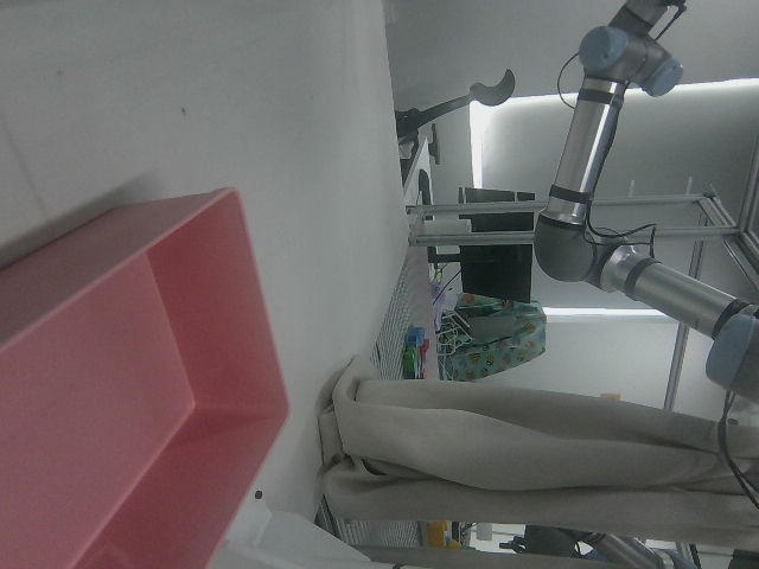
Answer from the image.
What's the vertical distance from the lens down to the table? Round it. Roughly 13 inches.
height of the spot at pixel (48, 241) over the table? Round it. Roughly 0 inches.
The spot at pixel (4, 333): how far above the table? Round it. Roughly 4 inches.
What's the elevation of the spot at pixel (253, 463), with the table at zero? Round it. Roughly 4 inches.
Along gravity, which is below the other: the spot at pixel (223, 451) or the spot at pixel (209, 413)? The spot at pixel (209, 413).
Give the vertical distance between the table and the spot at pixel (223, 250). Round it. Roughly 3 inches.
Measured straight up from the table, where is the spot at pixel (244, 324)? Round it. Roughly 3 inches.
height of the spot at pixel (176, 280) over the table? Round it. Roughly 1 inch.
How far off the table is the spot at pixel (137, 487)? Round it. Roughly 0 inches.
